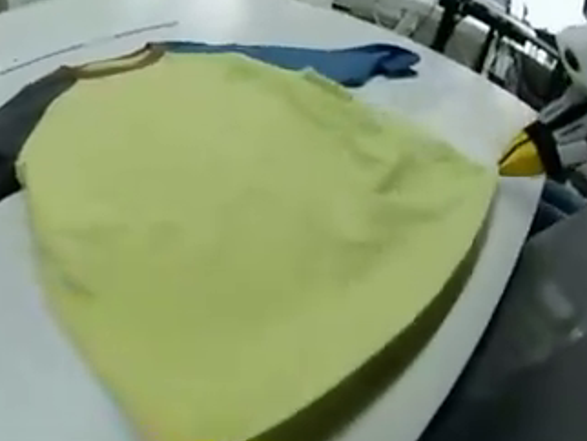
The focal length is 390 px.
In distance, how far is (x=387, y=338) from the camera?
182 mm

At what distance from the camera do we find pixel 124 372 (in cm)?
14.4

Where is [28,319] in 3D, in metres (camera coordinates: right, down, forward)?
(-0.131, 0.046, 0.154)

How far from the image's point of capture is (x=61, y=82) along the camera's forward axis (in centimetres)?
34.0

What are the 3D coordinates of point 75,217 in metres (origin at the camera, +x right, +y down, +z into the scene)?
(-0.128, -0.005, 0.203)

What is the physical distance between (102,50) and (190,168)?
1.076ft

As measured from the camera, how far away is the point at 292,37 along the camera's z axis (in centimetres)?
57.2

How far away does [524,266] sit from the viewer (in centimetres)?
26.1

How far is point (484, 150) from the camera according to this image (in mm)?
398

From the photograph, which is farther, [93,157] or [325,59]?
[325,59]

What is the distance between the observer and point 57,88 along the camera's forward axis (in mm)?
330

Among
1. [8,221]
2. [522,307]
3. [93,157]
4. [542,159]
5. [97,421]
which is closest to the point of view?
[97,421]

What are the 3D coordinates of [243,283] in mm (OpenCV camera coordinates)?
(-25, 31, 189)

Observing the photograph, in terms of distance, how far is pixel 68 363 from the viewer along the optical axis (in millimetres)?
143

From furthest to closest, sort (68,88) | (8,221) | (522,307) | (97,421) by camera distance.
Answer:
(68,88) → (522,307) → (8,221) → (97,421)

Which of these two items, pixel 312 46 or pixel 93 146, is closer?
pixel 93 146

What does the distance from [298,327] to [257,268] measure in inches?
1.52

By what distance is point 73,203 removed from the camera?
21.3cm

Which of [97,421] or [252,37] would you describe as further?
[252,37]

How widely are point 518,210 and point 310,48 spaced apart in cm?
37.1

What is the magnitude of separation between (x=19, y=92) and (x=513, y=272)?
495mm

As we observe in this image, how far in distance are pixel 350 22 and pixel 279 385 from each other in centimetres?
80.6

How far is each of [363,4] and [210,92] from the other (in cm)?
530.9
